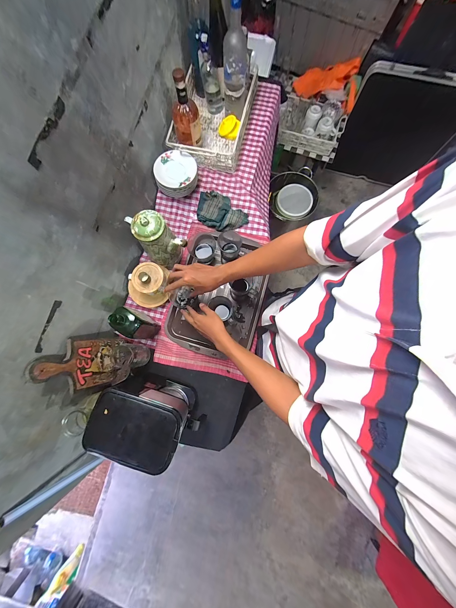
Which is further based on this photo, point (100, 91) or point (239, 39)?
point (239, 39)

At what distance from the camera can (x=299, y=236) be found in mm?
391

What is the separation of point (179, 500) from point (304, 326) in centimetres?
155.9

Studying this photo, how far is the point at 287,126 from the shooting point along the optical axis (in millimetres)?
1207

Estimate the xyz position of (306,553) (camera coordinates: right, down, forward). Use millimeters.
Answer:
(453, 1443, 1230)

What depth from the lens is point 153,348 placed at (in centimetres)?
74.7

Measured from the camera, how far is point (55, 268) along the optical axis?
19.16 inches

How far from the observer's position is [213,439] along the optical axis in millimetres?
678

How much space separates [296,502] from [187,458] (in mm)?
697

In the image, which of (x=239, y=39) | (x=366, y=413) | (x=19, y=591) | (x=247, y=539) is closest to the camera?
(x=366, y=413)

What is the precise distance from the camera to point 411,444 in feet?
0.59

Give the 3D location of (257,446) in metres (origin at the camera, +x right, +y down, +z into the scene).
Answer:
(0.185, 0.902, 1.346)

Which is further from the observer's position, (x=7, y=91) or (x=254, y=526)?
(x=254, y=526)

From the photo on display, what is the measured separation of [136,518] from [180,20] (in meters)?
2.41

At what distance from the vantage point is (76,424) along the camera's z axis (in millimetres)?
544

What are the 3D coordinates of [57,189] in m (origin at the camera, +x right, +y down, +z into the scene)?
(-0.358, -0.240, 0.446)

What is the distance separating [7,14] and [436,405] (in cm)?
70.8

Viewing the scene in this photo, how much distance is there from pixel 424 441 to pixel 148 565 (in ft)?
6.19

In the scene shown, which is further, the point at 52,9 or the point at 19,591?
the point at 19,591

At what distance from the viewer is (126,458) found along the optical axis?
0.45m

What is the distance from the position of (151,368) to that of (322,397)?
23.74 inches

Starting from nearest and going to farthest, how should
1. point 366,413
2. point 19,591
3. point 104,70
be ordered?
point 366,413, point 104,70, point 19,591

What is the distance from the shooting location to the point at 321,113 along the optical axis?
1185 mm
